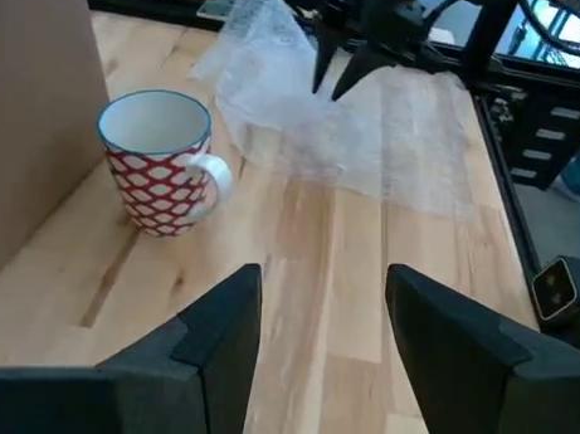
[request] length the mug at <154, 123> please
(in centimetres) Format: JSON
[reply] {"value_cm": 11.7}
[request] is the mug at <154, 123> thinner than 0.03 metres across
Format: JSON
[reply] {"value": false}
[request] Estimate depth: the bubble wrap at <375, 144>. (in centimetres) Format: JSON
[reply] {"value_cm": 48.9}
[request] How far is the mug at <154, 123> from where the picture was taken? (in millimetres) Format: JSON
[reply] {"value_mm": 337}
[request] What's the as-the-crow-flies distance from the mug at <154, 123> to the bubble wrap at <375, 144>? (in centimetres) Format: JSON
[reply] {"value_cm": 26.4}
